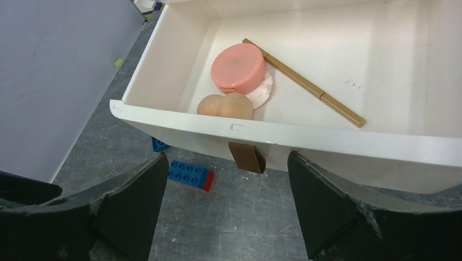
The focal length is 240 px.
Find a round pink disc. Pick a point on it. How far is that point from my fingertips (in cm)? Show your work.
Where the fingertips would meet: at (227, 157), depth ≈ 15.0 cm
Round pink disc: at (238, 70), depth ≈ 22.3 cm
Forward = object depth − fingertip depth = 22.3 − 15.0 = 7.3 cm
Right of the fingertips ≈ 1.0 cm
Down from the fingertips ≈ -7.4 cm
Total distance = √(forward² + right² + down²) = √(7.3² + 1.0² + (-7.4)²) = 10.4 cm
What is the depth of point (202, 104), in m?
0.218
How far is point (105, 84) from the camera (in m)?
0.666
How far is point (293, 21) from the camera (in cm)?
24.8
